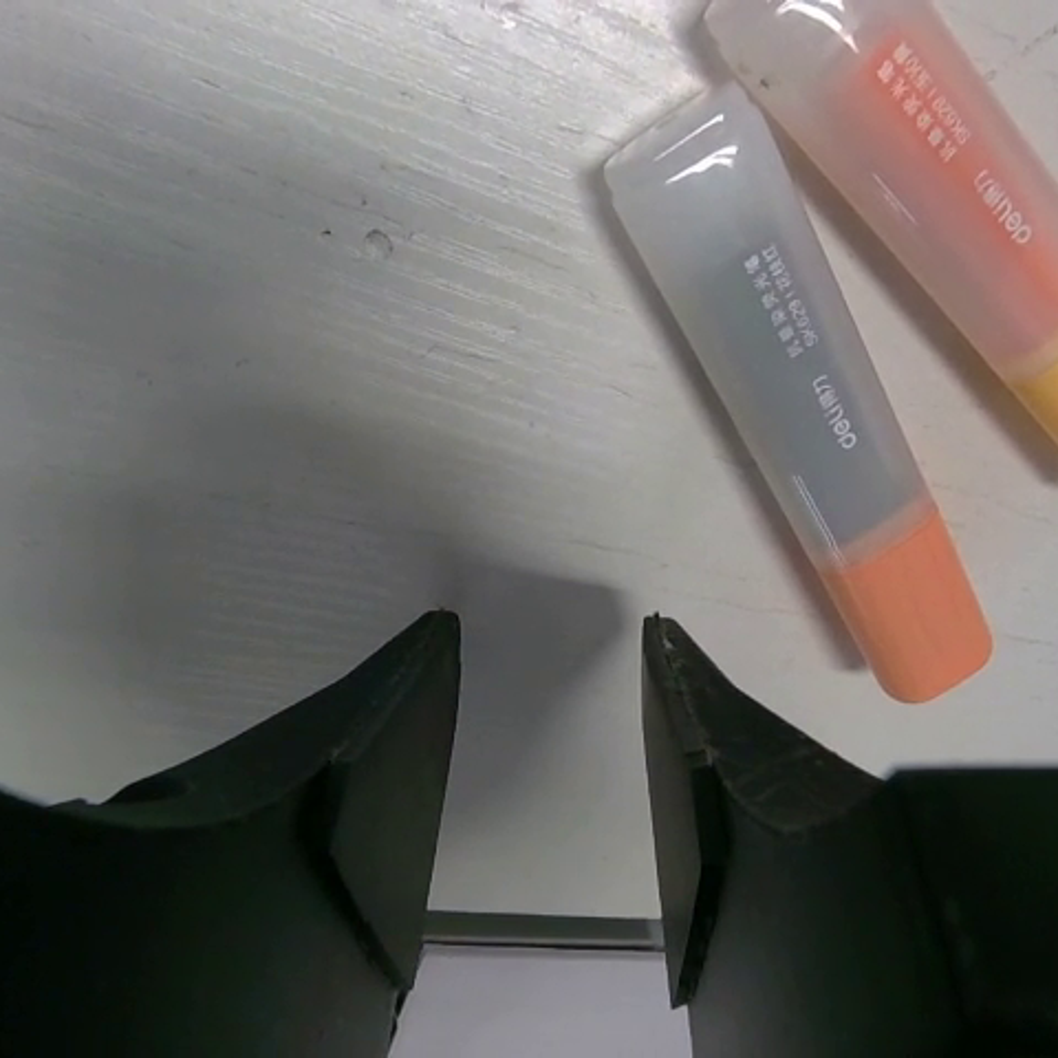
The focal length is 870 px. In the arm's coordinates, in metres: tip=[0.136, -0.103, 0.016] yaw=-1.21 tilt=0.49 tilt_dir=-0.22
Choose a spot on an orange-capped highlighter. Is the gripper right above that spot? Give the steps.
Orange-capped highlighter: pixel (871, 82)
Where the gripper would land: (535, 607)
Error right in the image: about 0.044 m
Error up in the image: about 0.085 m
Image right, in the arm's axes = (cos(yaw), sin(yaw)) = (cos(-1.21), sin(-1.21)) = (0.353, -0.936)
Image up, in the arm's axes = (-sin(yaw), cos(yaw)) = (0.936, 0.353)
Move = error right * image right + error up * image up = 0.044 * (0.353, -0.936) + 0.085 * (0.936, 0.353) = (0.095, -0.011) m
Goal = tip + move = (0.136, -0.103) + (0.095, -0.011) = (0.231, -0.114) m
Distance to move = sqrt(0.095^2 + (-0.011)^2) = 0.096 m
Lined up (within 0.02 m)? 0.096 >= 0.02, so no
